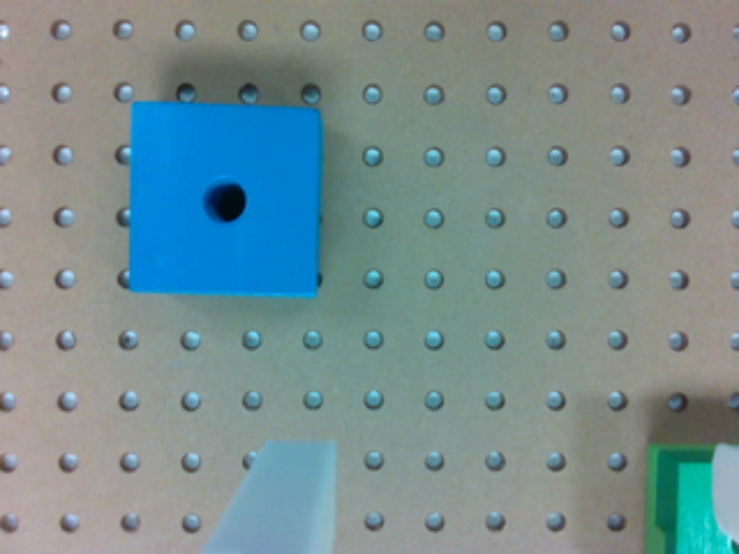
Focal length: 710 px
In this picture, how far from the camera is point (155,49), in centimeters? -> Maybe 28.9 centimeters.
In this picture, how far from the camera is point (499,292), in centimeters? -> Maybe 29.2 centimeters.
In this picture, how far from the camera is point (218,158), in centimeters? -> Maybe 25.0 centimeters.
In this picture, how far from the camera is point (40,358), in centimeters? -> Maybe 29.2 centimeters.
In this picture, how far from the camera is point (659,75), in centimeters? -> Maybe 29.2 centimeters.
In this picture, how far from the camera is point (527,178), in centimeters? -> Maybe 29.2 centimeters.
